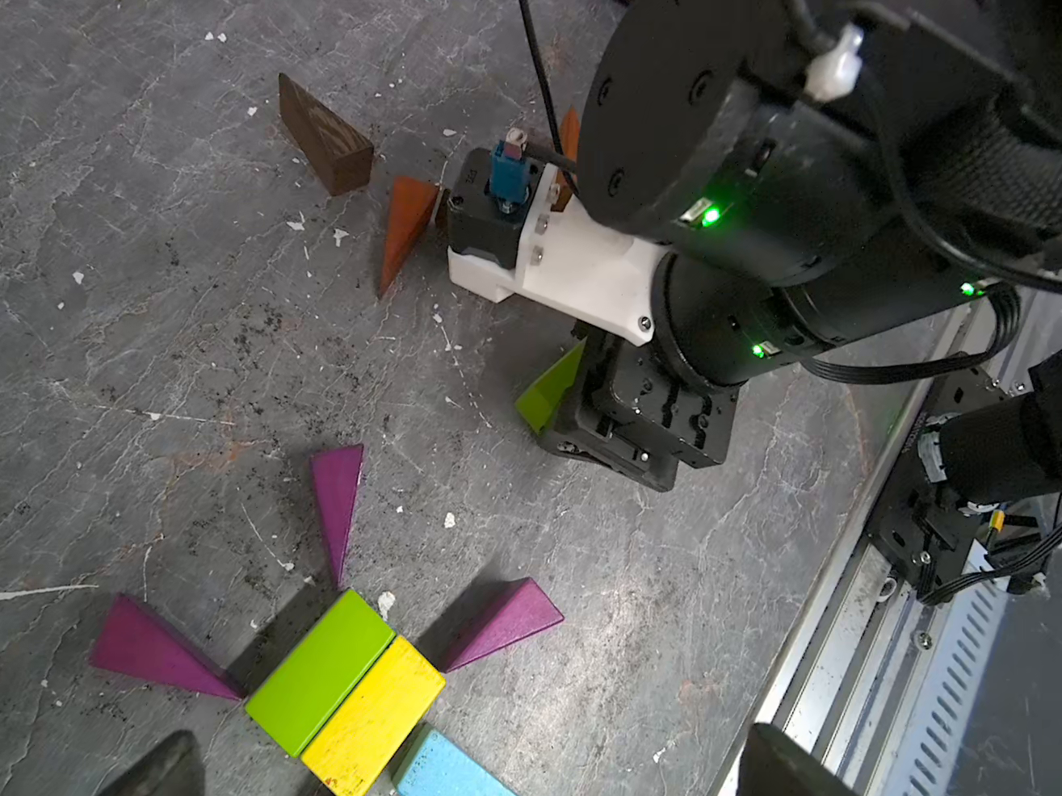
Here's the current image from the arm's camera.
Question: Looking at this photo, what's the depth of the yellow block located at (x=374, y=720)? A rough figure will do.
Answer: ~23 cm

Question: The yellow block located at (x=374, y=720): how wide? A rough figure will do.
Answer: ~3 cm

